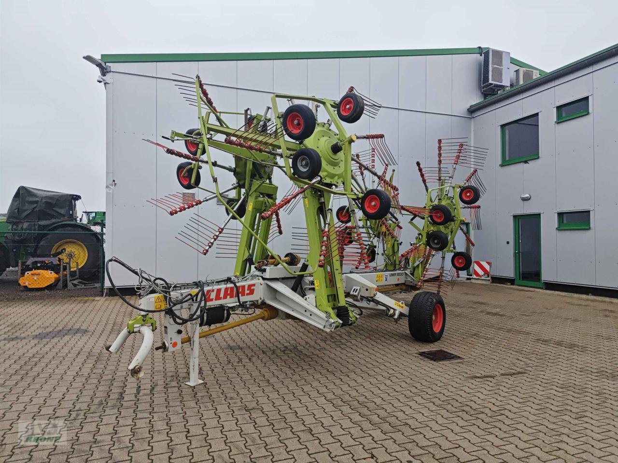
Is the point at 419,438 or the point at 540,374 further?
the point at 540,374

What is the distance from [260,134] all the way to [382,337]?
3.71m

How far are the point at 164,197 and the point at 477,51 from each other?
1113 cm

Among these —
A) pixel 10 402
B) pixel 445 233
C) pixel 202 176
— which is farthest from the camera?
pixel 202 176

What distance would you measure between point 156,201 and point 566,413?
9638 mm

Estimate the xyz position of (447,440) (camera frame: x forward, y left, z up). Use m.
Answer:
(3.37, -1.08, -1.63)

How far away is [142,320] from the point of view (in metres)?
4.09

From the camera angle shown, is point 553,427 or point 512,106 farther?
point 512,106

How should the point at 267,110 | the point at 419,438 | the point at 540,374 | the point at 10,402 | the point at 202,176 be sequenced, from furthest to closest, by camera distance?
the point at 202,176 → the point at 267,110 → the point at 540,374 → the point at 10,402 → the point at 419,438

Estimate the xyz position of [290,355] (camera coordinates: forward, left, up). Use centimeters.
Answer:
(589, 25, -170)

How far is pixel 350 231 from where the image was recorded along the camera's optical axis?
21.1 ft

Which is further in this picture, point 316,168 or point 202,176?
point 202,176

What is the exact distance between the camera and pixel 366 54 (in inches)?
512

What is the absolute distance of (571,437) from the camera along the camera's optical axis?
3412 millimetres

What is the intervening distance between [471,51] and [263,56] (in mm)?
7192

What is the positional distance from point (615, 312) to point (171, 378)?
880cm

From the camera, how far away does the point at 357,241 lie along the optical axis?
6.34 metres

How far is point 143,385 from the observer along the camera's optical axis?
15.1 feet

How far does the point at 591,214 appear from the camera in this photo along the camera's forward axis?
1116 centimetres

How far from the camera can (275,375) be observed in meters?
5.02

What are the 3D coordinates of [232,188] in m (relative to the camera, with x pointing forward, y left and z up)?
(6.52, 1.15, 0.65)

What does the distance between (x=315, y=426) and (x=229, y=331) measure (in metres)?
4.03

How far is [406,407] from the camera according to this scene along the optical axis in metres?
4.04
